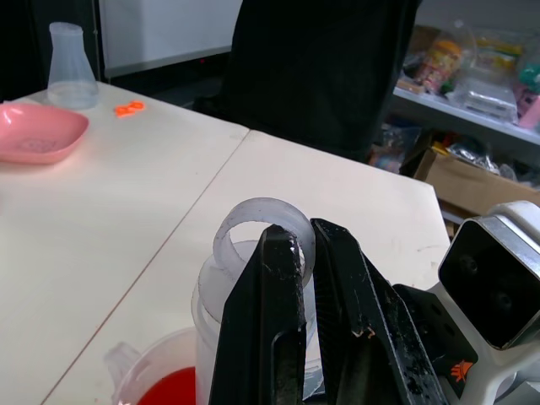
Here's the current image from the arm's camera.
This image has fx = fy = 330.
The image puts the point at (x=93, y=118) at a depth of 22.6 in.
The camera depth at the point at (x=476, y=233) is 5.1 in.
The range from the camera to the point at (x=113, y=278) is 13.3 in.
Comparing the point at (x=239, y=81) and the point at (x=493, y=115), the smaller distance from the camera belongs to the point at (x=239, y=81).
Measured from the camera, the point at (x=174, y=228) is 16.3 in away.
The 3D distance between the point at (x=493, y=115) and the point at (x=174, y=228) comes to 55.6 in.
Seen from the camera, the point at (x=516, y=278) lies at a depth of 4.6 in.
